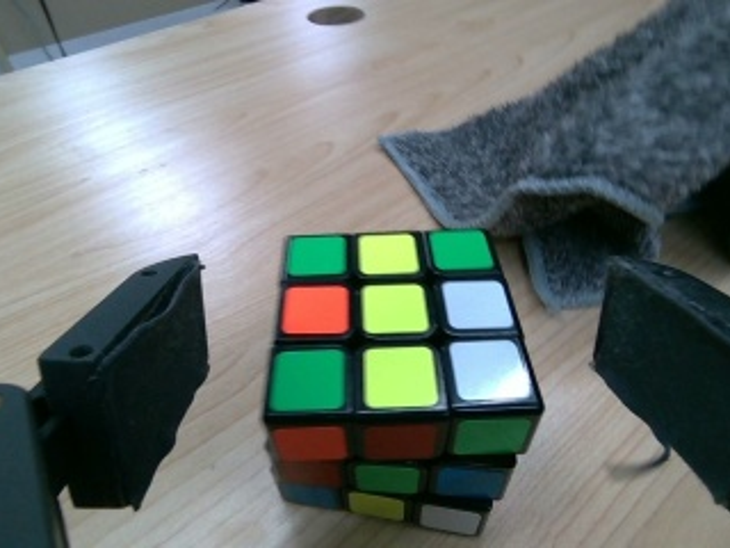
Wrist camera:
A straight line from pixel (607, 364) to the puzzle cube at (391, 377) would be 4.3 cm long.
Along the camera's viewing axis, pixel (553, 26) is 38.4 cm out.
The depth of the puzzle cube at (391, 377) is 10.5 cm.
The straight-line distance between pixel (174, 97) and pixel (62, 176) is 9.7 cm.
